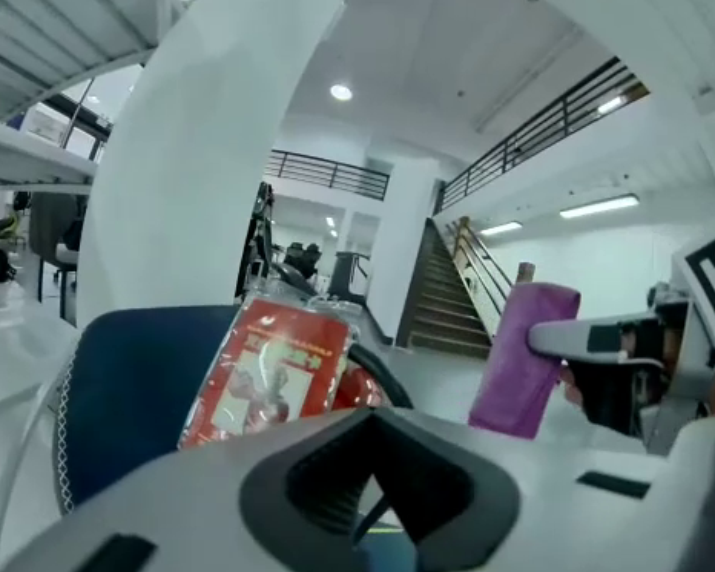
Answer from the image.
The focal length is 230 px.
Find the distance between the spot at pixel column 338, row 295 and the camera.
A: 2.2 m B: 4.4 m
B: 4.4 m

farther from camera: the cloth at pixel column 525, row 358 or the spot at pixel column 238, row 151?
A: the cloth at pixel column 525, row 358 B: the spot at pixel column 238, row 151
B: the spot at pixel column 238, row 151

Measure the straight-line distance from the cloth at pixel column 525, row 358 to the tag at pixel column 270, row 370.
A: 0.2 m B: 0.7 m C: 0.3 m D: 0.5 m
A: 0.2 m

